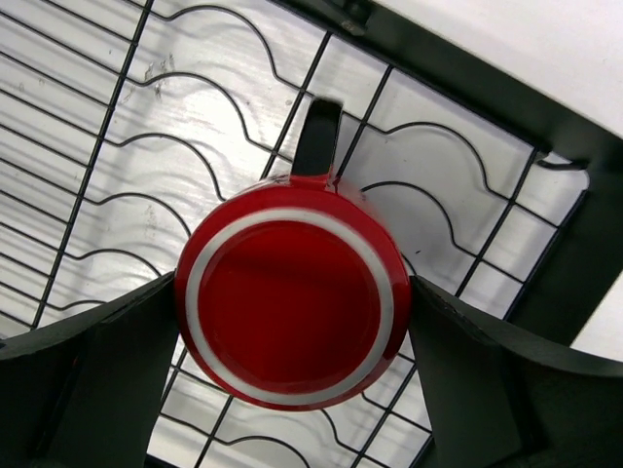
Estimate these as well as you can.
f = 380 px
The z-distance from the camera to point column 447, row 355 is 10 cm.
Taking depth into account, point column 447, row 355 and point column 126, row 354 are 9 cm apart.
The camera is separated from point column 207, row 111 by 21 cm.
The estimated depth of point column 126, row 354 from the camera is 10 cm.
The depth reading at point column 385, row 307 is 12 cm.
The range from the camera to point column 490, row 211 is 22 cm.
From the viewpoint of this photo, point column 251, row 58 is 21 cm away.
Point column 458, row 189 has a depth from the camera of 22 cm.
